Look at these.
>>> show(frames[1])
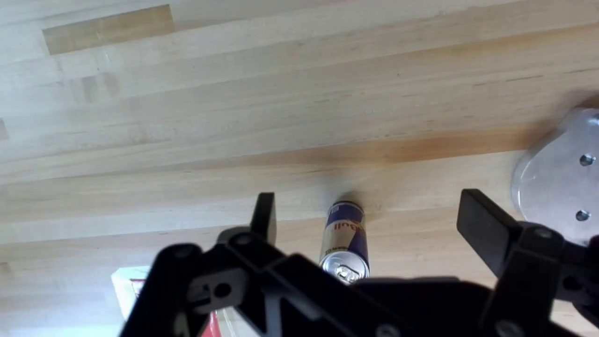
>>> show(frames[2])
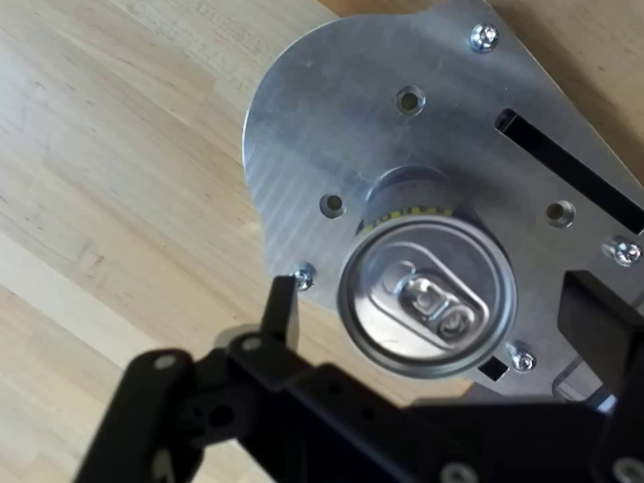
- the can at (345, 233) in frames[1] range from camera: 38.7 centimeters
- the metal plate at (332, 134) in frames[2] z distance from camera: 26.3 centimeters
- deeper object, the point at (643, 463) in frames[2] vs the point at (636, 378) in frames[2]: The point at (636, 378) in frames[2]
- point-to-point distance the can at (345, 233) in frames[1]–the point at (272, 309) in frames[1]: 29.4 centimeters
